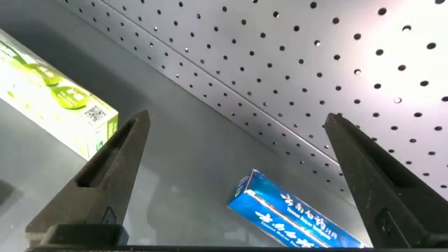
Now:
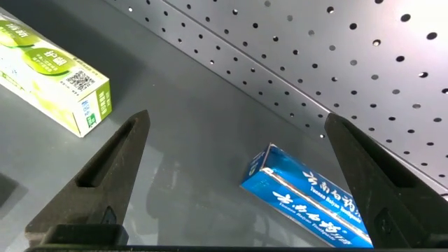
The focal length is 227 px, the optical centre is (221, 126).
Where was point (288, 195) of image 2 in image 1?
[268, 215]
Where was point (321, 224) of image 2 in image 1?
[297, 241]
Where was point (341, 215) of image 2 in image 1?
[313, 232]
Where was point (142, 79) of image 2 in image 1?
[143, 110]
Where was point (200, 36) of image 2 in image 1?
[195, 74]
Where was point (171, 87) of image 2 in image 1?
[168, 117]
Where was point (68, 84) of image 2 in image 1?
[85, 116]
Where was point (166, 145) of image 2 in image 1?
[162, 168]
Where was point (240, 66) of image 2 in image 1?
[229, 100]
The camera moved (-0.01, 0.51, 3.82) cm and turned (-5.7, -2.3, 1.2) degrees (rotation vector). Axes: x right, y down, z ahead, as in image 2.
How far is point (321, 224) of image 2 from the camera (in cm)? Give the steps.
Match in image 1: (297, 241)
Lens distortion: small
Corrected for the turn = (297, 241) rotated by (5.7, 2.3, -1.2) degrees = (306, 214)
Parallax in x = 306 - 321 = -15 px
Pixels from centre = 306 - 221 = 85 px
Depth = (focal length · move right - pixels from centre · move ahead) / parallax = (227 · (-0.01) - 85 · 3.82) / (-15) = (-2.27 - 324.7) / (-15) = -326.97 / (-15) = 21.8 cm
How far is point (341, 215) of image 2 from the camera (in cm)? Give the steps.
Match in image 1: (313, 232)
Lens distortion: small
Corrected for the turn = (313, 232) rotated by (5.7, 2.3, -1.2) degrees = (322, 205)
Parallax in x = 322 - 341 = -19 px
Pixels from centre = 322 - 221 = 101 px
Depth = (focal length · move right - pixels from centre · move ahead) / parallax = (227 · (-0.01) - 101 · 3.82) / (-19) = (-2.27 - 385.82) / (-19) = -388.09 / (-19) = 20.4 cm
